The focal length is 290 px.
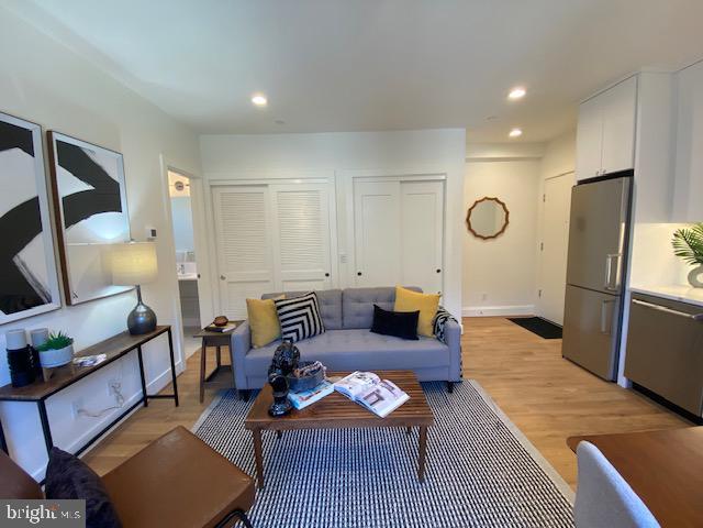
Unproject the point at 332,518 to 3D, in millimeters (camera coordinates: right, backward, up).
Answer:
(-96, -1441, -1263)

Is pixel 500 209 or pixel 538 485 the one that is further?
pixel 500 209

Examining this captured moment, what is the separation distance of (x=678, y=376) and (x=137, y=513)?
3316mm

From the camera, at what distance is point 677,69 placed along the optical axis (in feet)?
7.47

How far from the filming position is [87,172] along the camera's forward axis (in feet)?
6.50

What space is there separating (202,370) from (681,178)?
420cm

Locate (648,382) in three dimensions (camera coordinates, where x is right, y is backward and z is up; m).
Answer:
(2.36, -2.31, -0.94)

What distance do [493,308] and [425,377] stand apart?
2.73 metres

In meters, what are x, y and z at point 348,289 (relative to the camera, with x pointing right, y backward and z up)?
(-0.03, -3.04, -0.27)

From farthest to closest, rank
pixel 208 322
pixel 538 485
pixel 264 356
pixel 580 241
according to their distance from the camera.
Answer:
pixel 208 322 > pixel 580 241 > pixel 264 356 > pixel 538 485

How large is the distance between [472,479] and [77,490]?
1.77 meters

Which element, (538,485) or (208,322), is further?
(208,322)

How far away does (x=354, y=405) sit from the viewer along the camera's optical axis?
1.66 meters

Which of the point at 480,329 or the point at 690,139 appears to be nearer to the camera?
the point at 690,139

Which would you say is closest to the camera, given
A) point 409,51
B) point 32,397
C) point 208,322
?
point 32,397

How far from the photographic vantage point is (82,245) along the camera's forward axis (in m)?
1.93

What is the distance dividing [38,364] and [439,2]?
2.86m

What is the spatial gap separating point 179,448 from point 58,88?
2.25 metres

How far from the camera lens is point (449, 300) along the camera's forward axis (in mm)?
3865

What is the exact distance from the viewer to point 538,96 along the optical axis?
2.72 m

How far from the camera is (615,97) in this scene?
8.13ft

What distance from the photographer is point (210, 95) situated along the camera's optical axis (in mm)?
2562

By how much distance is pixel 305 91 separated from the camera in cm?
254
